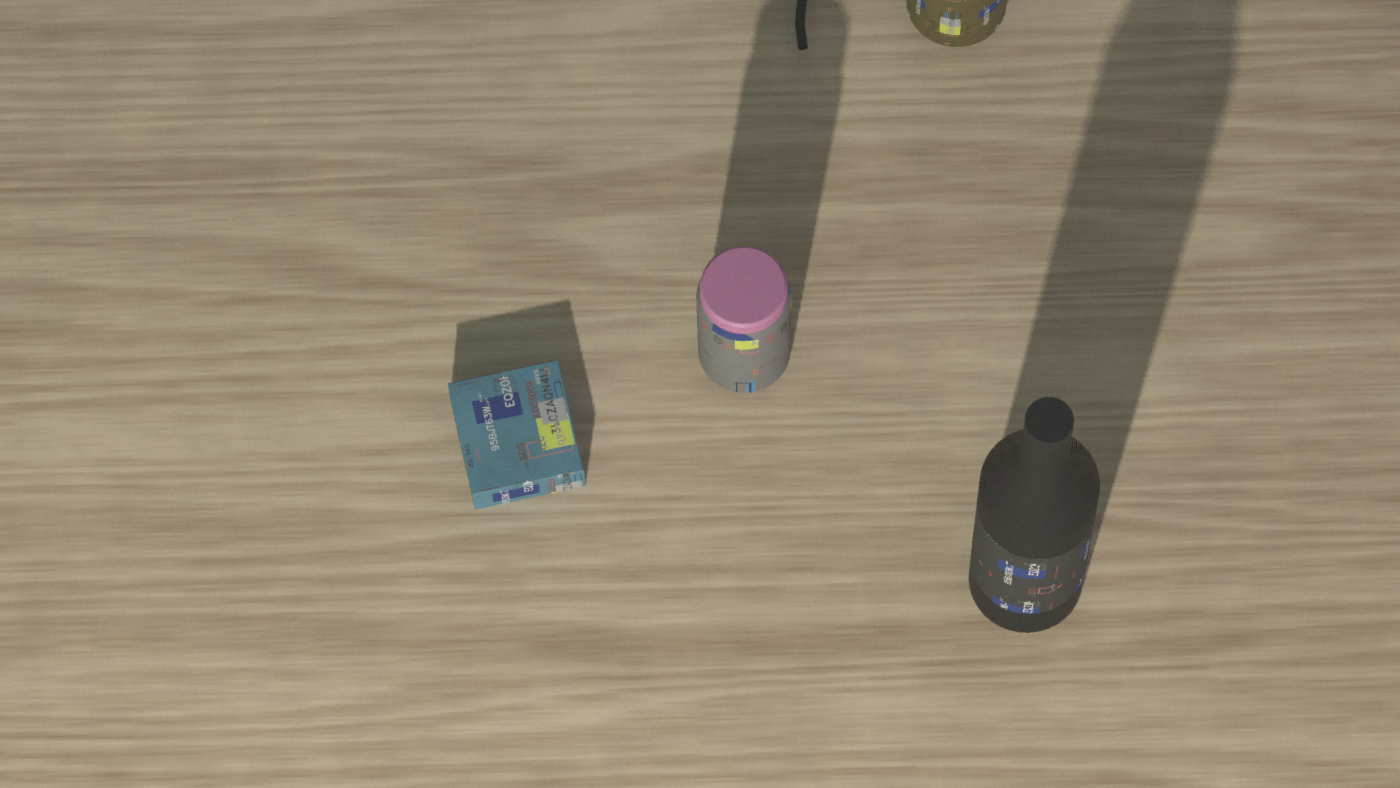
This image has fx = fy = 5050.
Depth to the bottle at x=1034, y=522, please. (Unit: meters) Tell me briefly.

Roughly 3.16 m.

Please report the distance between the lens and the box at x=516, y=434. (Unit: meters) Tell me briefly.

Close to 3.37 m.

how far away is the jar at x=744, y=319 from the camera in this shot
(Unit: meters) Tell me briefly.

Around 3.30 m.

